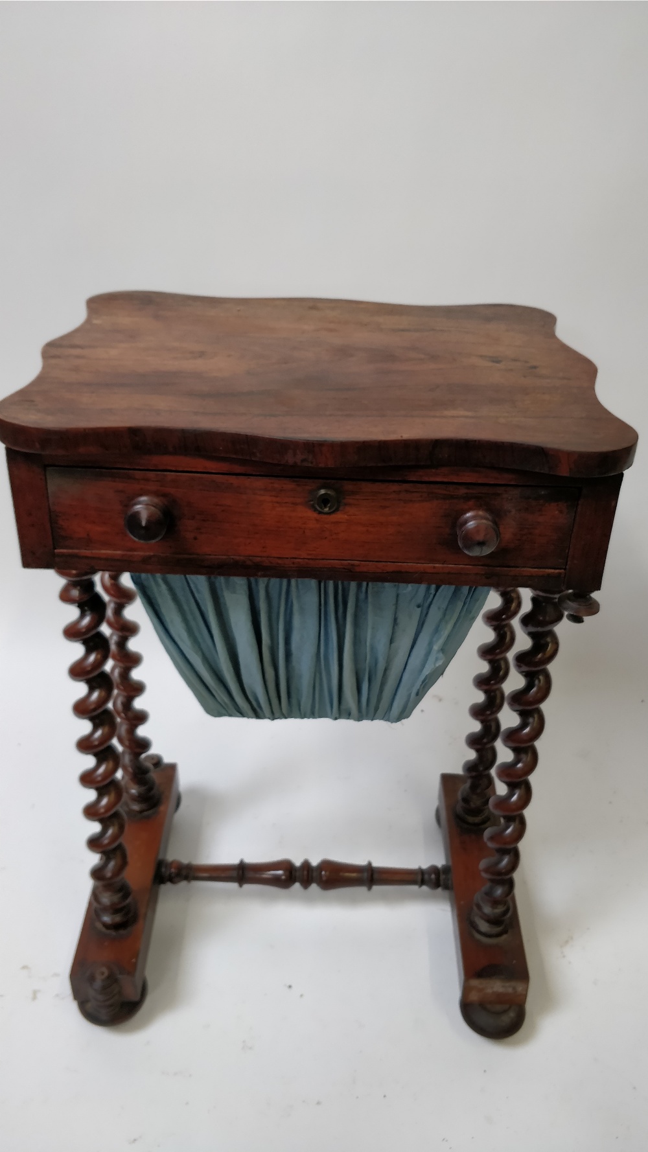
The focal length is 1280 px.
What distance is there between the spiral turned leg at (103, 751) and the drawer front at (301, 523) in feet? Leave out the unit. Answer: 1.1
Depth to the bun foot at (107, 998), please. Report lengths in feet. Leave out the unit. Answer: 4.5
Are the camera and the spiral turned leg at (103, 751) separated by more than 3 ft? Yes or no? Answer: yes
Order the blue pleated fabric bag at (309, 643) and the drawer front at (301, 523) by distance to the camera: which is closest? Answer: drawer front
